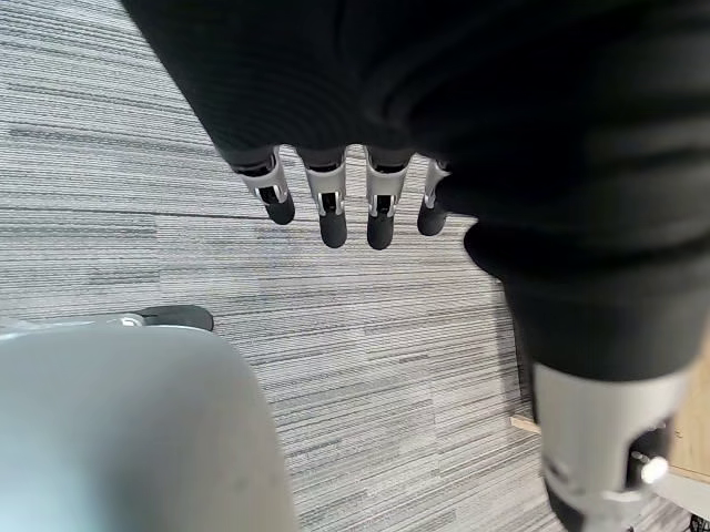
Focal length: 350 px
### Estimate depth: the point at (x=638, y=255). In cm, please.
4.6

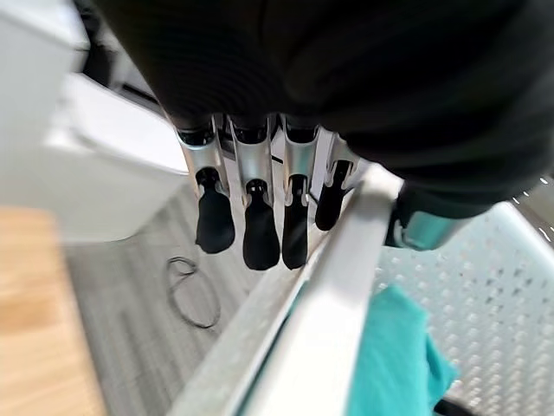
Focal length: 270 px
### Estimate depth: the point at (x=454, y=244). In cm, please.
19.6

